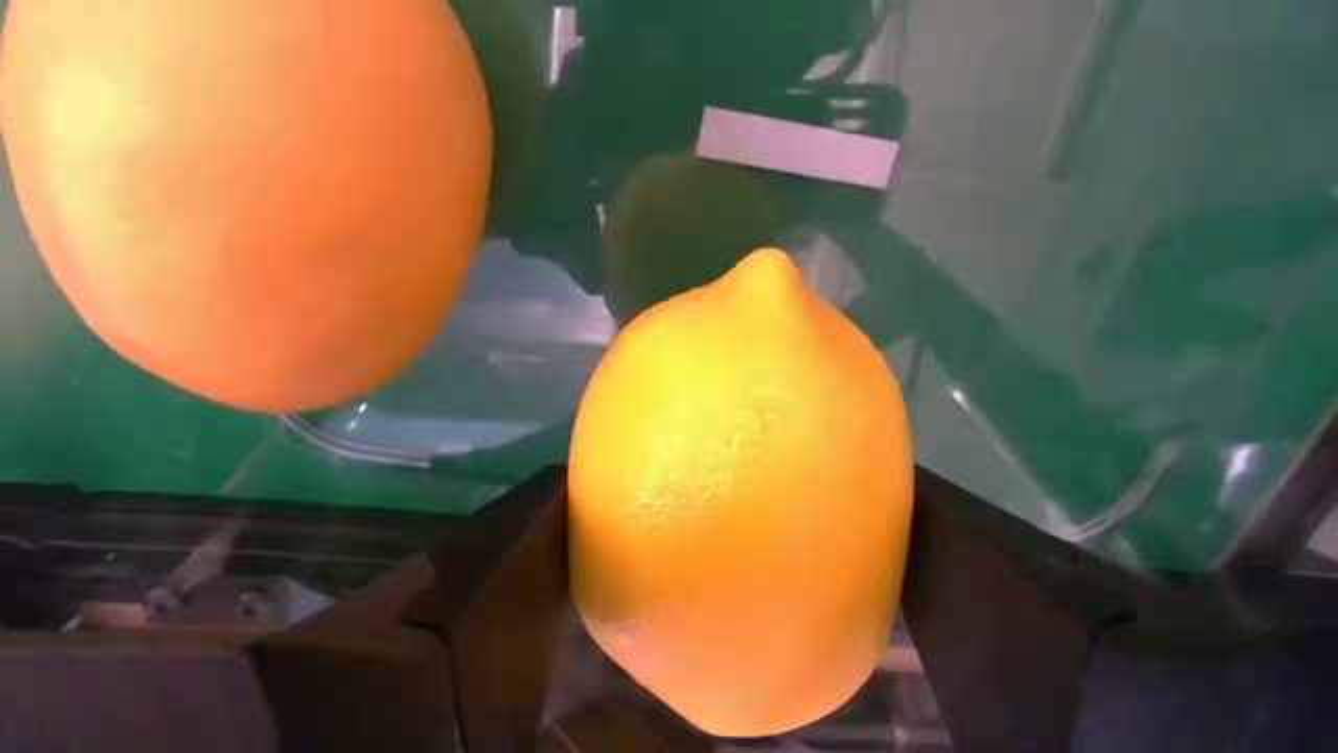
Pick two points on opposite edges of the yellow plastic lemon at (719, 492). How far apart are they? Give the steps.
Physical size ≈ 4.5 cm
Endpoints: (569, 492), (910, 492)
Size in pixels = 910 - 569 = 341 px
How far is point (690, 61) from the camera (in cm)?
11.5
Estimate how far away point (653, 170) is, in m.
0.124
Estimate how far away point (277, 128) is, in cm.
7.1
